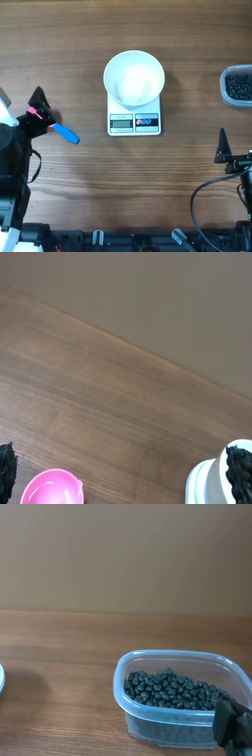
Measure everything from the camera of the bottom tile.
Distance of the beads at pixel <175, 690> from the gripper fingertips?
Approx. 8.4 inches.
